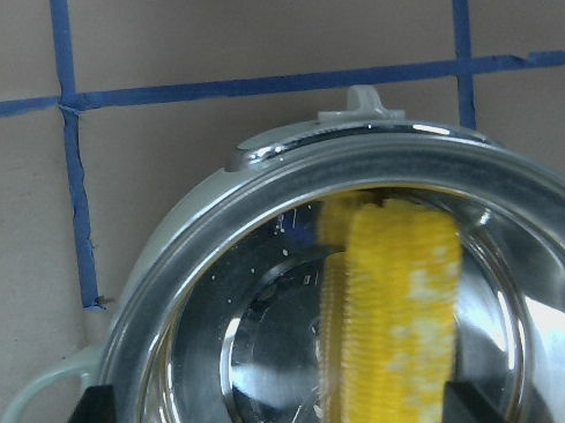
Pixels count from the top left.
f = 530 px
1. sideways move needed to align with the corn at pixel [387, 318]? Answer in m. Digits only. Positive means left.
-0.054
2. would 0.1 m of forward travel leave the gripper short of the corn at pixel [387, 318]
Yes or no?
no
